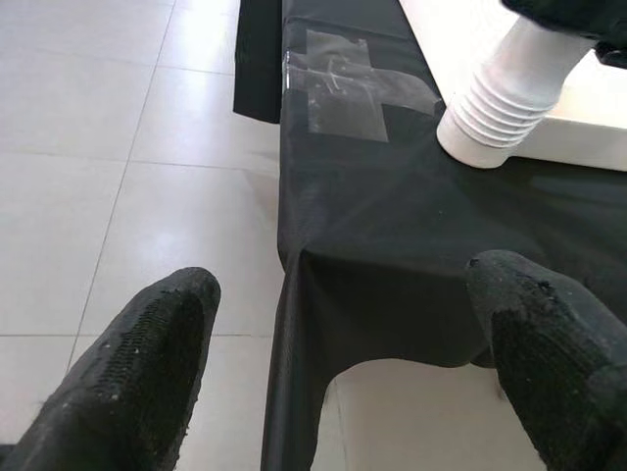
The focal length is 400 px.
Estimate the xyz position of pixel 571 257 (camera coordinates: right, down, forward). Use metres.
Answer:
(0.168, 0.013, 0.265)

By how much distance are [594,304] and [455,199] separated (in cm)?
21.8

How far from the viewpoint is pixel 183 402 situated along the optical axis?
7.6 cm

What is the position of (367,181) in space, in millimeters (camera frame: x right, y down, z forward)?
(34, -39, 276)

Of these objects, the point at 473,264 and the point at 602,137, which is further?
the point at 602,137

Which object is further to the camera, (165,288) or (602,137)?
(602,137)

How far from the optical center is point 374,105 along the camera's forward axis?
0.34 meters

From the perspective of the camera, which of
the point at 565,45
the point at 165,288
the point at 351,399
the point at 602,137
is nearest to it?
the point at 165,288

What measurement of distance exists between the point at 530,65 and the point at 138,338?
25.5 cm

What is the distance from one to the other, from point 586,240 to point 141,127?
1.17 meters

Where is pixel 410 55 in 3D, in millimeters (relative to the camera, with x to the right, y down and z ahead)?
(93, -184, 403)

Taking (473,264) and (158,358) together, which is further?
(473,264)

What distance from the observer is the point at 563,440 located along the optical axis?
0.07 m

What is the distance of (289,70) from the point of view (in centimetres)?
35.2

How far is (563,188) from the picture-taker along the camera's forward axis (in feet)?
1.01

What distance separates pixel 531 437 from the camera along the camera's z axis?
0.07 metres

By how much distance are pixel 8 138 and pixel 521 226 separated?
1.24 metres

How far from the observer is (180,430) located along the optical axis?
0.248ft

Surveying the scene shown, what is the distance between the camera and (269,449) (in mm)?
223

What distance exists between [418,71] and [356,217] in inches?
8.34

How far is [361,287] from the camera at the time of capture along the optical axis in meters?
0.24

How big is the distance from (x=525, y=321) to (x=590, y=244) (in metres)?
0.25

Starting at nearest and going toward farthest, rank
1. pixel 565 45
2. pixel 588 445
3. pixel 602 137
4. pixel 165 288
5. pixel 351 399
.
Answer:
pixel 588 445 → pixel 165 288 → pixel 565 45 → pixel 602 137 → pixel 351 399
